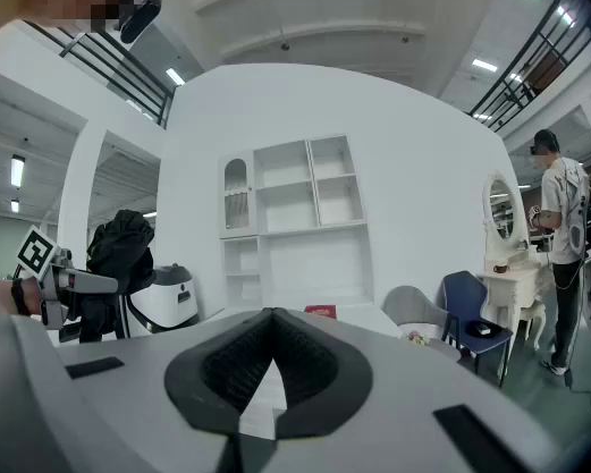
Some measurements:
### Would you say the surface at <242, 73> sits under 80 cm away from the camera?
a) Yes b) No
b

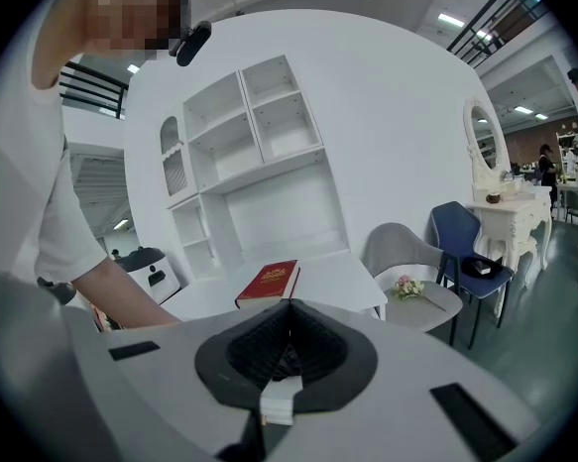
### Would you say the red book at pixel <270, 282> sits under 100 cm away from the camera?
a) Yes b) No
a

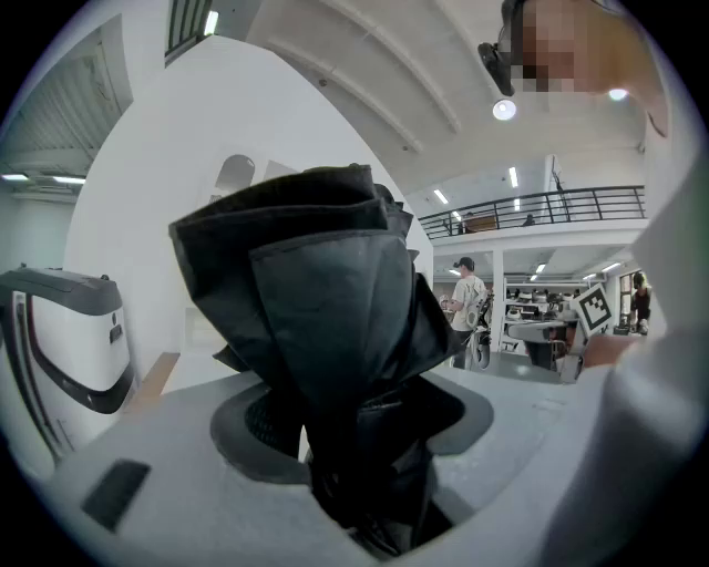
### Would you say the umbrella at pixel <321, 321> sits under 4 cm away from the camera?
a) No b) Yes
a

